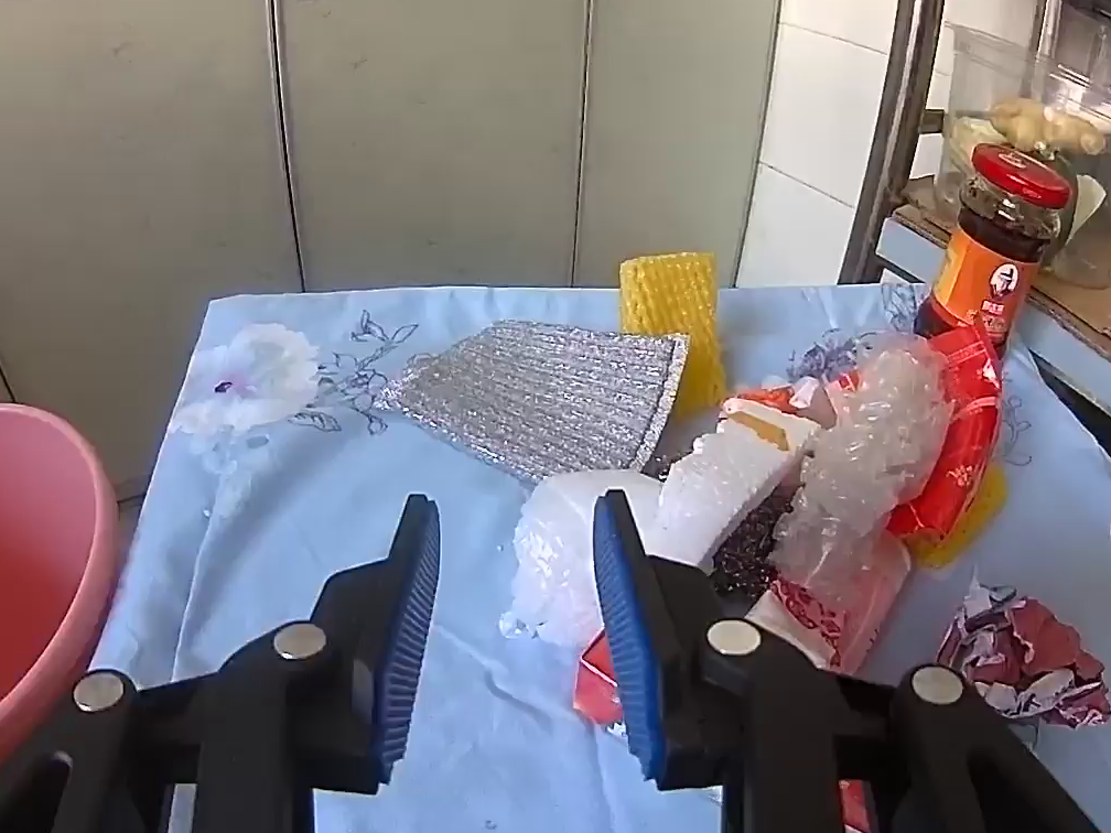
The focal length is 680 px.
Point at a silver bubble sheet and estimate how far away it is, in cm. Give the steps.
Pixel: (540, 398)
Endpoints: (387, 388), (669, 414)
Size in the image = sqrt((669 - 387)^2 + (414 - 388)^2) = 283 px
True size ≈ 13.4 cm
Depth = focal length * true size / size in the image = 680 * 13.4 / 283 = 32.2 cm
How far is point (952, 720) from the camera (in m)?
0.055
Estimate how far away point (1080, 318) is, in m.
0.361
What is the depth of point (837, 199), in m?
0.983
